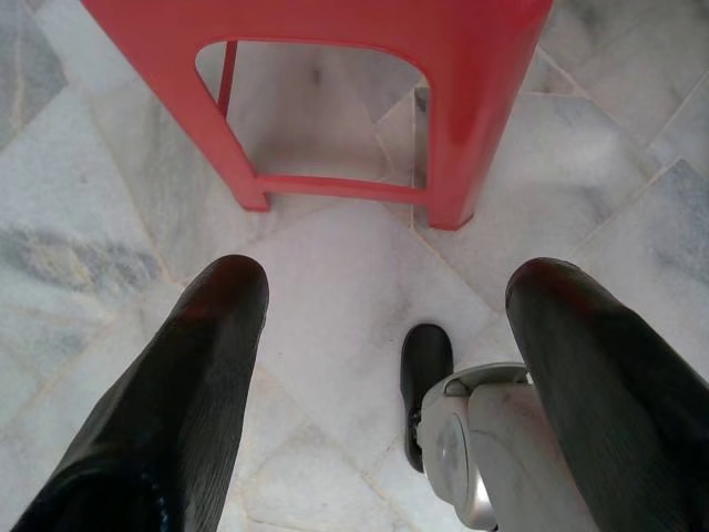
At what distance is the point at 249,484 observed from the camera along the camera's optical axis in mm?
627

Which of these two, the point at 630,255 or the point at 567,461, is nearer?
the point at 567,461

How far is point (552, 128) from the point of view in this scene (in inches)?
25.26

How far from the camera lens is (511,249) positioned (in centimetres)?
63.0

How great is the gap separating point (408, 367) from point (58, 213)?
1.898 ft

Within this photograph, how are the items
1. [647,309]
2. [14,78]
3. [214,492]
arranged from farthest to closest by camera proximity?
1. [14,78]
2. [647,309]
3. [214,492]

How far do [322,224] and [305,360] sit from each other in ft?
0.647

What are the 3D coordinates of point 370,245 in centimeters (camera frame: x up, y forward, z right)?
(2.8, 64.0, 1.7)

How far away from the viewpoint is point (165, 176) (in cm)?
66.8

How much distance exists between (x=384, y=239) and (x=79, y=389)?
1.658 ft

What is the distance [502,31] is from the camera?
228 millimetres

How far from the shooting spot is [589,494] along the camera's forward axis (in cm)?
7.2

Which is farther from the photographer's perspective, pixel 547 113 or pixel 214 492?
pixel 547 113

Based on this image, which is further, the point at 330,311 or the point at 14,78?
the point at 14,78

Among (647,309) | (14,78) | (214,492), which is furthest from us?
(14,78)

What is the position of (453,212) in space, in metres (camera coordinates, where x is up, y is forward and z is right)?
(0.064, 0.540, 0.115)

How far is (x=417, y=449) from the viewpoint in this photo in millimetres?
550

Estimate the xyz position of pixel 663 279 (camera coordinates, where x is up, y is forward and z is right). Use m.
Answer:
(-0.021, 0.619, 0.426)

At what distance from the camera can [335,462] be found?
620 mm

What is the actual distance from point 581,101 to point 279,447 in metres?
0.660

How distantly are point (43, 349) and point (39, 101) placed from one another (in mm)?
390

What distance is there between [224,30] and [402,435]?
0.538 meters

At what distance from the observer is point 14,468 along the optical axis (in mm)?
655
